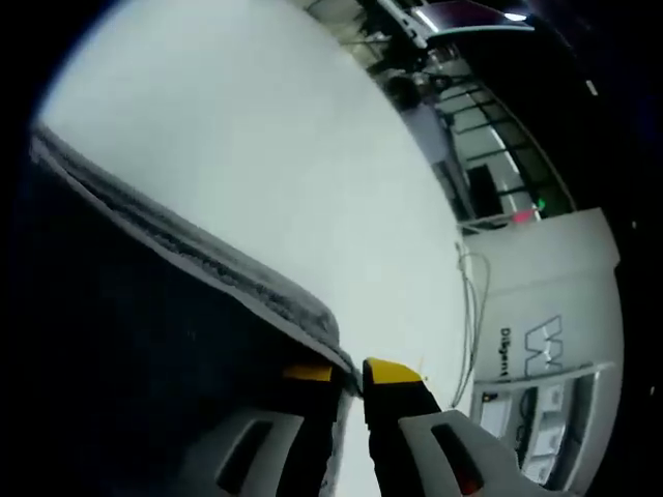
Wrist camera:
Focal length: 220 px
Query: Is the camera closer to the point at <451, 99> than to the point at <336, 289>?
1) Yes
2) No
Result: 2
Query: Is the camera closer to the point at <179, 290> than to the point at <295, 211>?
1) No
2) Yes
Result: 2
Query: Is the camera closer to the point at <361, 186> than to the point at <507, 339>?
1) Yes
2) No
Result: 1
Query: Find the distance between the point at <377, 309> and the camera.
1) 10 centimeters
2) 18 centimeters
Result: 2
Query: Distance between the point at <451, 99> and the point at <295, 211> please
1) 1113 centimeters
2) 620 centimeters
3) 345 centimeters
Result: 2
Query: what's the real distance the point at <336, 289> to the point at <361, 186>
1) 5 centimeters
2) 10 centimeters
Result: 2
